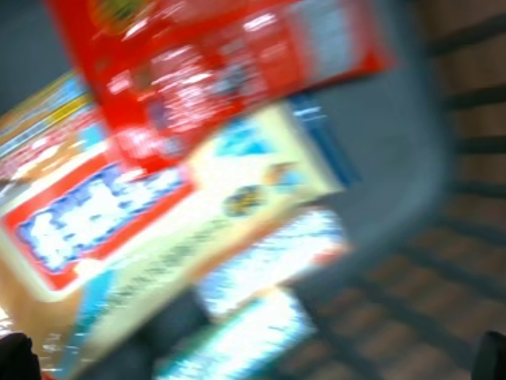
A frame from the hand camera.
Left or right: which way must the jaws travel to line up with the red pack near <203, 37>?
left
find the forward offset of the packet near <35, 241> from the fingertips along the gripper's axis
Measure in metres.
about 0.101 m
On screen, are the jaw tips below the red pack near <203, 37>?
yes
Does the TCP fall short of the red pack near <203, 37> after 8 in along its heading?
no
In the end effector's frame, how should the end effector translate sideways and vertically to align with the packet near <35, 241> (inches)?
left: 4.0 in, down: 1.3 in
